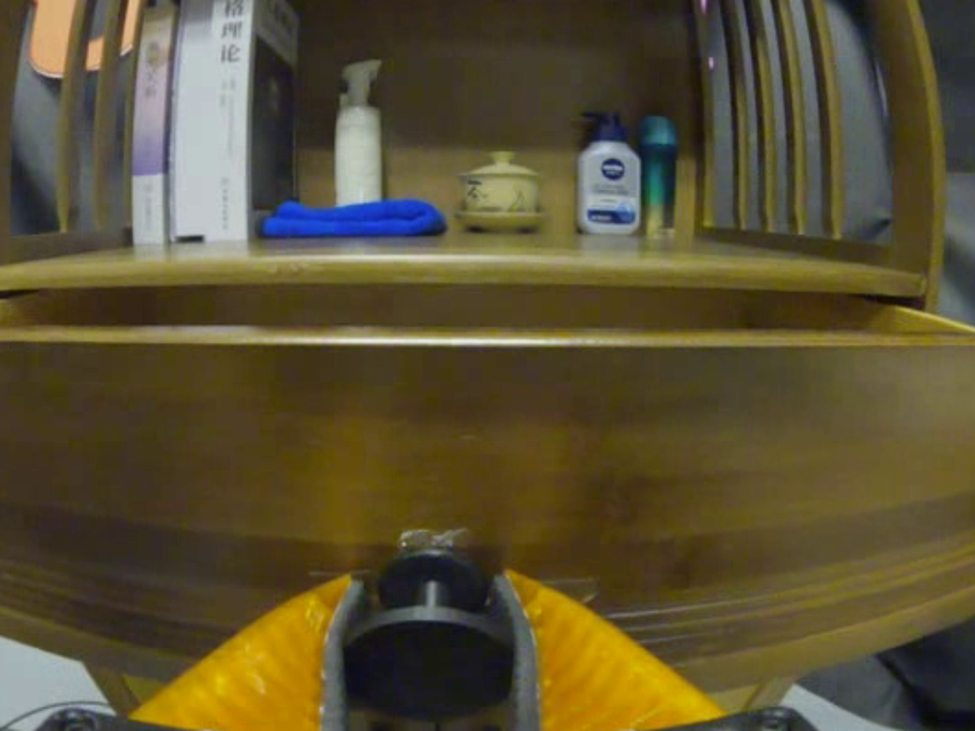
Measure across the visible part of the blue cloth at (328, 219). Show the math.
Actual size ≈ 15.2 cm
Opposite edges: (264, 221), (441, 216)
Size in the image = √((441 - 264)² + (221 - 216)²) = 177 px
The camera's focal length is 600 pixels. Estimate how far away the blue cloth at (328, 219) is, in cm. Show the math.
Distance from the camera = focal length · actual size / size in the image = 600 · 15.2 / 177 = 51.5 cm
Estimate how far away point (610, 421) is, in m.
0.136
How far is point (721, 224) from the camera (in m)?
0.573
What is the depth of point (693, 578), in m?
0.148
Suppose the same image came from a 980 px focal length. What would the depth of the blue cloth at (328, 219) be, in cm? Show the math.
Distance from the camera = focal length · actual size / size in the image = 980 · 15.2 / 177 = 84.2 cm
